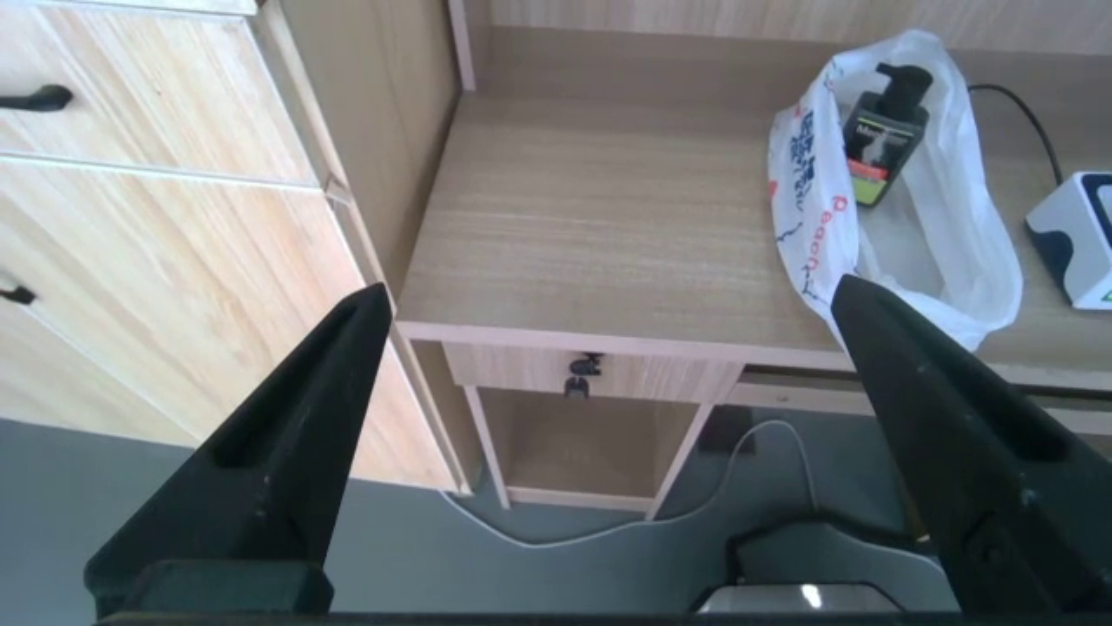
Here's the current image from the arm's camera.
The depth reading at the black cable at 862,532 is 108.6 cm.
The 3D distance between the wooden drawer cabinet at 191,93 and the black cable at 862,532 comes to 121.7 cm.
